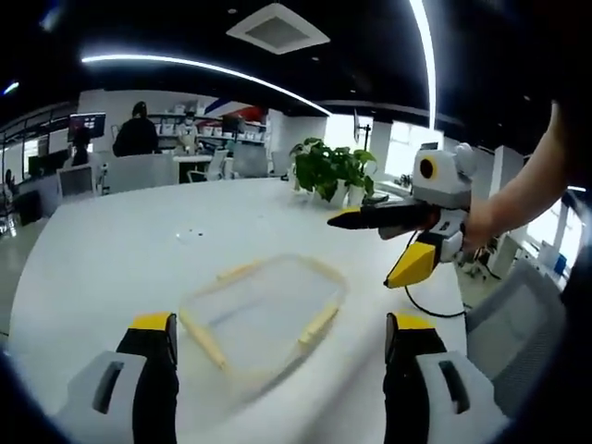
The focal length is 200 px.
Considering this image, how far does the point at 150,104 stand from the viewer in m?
3.403

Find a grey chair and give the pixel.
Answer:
[518, 325]

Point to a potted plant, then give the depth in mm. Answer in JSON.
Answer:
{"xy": [333, 166], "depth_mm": 715}

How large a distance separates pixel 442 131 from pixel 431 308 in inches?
232.36

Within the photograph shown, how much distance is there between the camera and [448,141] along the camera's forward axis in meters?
3.715

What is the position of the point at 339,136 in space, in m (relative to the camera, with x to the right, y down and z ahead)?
(1.530, -2.663, 5.437)

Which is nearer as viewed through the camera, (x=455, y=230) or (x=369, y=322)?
(x=455, y=230)

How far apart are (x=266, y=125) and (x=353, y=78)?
351.1 centimetres

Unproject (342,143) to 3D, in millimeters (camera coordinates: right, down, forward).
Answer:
(1590, -2400, 5407)

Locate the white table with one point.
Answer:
(101, 250)

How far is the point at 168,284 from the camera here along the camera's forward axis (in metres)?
0.257

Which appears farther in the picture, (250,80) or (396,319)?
(250,80)

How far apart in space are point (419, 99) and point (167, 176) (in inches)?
192.86

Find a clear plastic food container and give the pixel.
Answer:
(264, 309)

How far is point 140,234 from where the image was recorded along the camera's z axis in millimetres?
373

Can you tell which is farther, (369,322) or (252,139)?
(252,139)

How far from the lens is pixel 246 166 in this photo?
2779 mm

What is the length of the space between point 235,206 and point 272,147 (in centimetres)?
608.0

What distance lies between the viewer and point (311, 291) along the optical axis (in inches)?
12.02

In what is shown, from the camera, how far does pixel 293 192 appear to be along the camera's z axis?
3.324 ft

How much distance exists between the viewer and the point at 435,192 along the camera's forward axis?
7.26 inches
